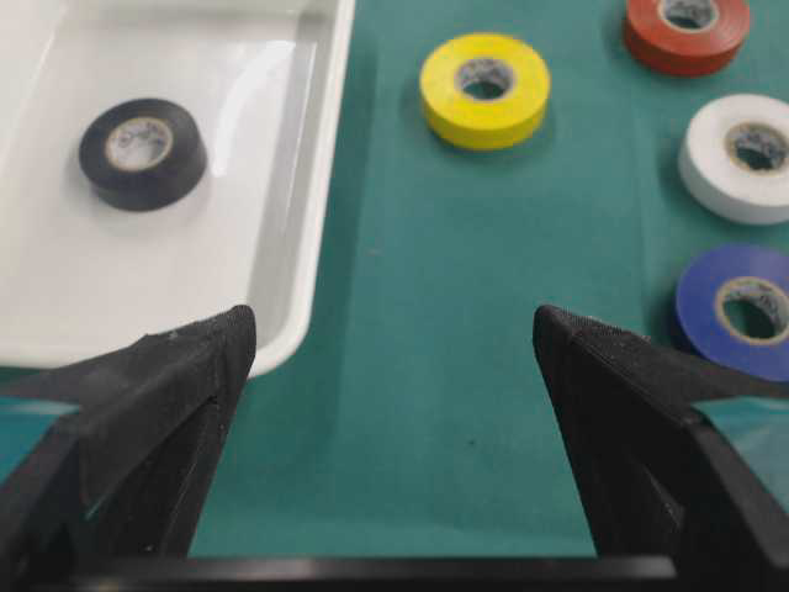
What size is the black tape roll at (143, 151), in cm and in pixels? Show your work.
Physical size ≈ 6.4 cm
Edge pixels: (92, 180), (197, 128)
Size in pixels = sqrt((197 - 92)^2 + (180 - 128)^2) = 117 px
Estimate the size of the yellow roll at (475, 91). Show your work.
Physical size ≈ 7.3 cm
Edge pixels: (422, 91), (549, 91)
Size in pixels = 549 - 422 = 127 px
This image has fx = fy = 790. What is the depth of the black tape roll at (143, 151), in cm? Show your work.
Distance = focal length * physical size / size in pixels = 790 * 6.4 / 117 = 43.2 cm
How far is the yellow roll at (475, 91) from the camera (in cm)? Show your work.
Distance = focal length * physical size / size in pixels = 790 * 7.3 / 127 = 45.4 cm
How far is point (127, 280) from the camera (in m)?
0.42
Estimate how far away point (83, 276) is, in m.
0.42
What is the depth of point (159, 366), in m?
0.12
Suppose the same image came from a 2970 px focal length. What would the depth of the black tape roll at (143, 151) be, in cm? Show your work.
Distance = focal length * physical size / size in pixels = 2970 * 6.4 / 117 = 162.5 cm
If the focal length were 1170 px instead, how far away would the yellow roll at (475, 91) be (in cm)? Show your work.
Distance = focal length * physical size / size in pixels = 1170 * 7.3 / 127 = 67.3 cm
